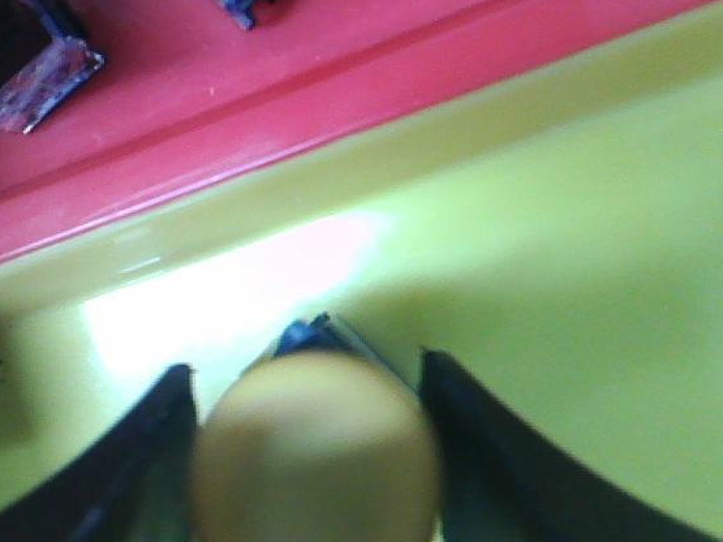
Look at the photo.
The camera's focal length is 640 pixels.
Lining my fingers up with the yellow tray at (567, 274) takes a sideways move of 0.062 meters to the right.
To be level with the yellow tray at (567, 274), the gripper must still advance 0.049 meters.
The yellow button at (315, 463) has a depth from the camera of 0.090 meters.
In the wrist view, the vertical jog that puts the tool tip in line with the yellow tray at (567, 274) is 0.005 meters up.
